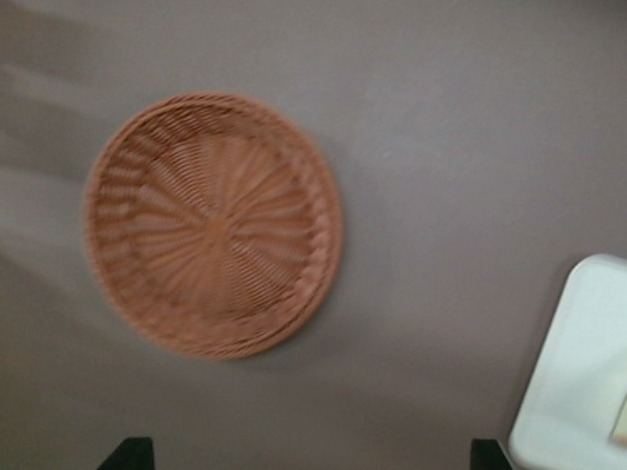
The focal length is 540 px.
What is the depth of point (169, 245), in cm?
64.1
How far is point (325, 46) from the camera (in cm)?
61.1
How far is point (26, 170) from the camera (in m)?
0.654
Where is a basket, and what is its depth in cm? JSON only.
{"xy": [215, 224], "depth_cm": 63.3}
